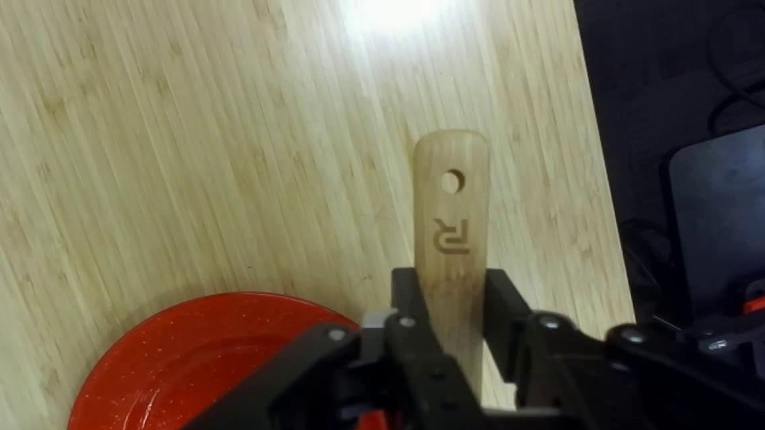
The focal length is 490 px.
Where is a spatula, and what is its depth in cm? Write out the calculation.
Pixel: (451, 268)
Opposite edges: (415, 265), (486, 263)
Size in pixels = sqrt((486 - 415)^2 + (265 - 263)^2) = 71 px
Physical size ≈ 2.3 cm
Distance from the camera = focal length * physical size / size in pixels = 490 * 2.3 / 71 = 15.9 cm
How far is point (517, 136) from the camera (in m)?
0.343
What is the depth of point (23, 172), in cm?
33.0
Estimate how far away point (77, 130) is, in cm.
32.8
